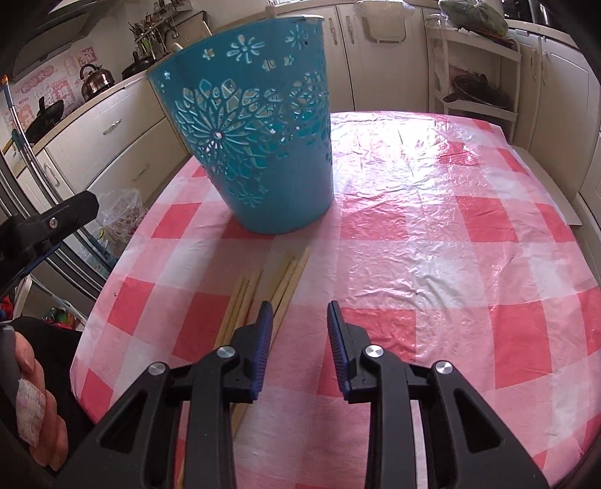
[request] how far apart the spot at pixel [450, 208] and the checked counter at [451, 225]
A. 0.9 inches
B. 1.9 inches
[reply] A
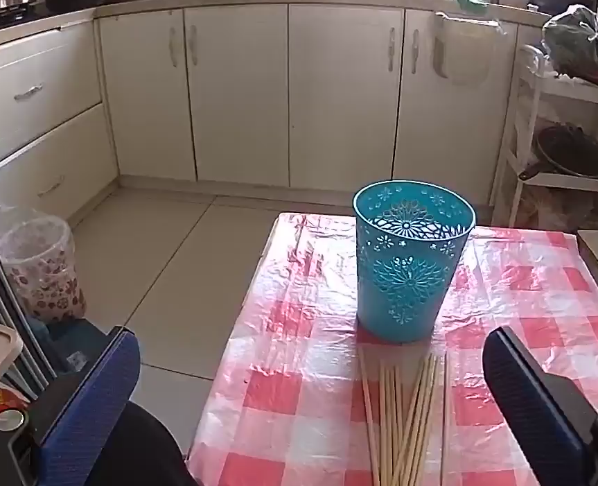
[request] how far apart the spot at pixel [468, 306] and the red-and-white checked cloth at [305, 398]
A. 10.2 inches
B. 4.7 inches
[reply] A
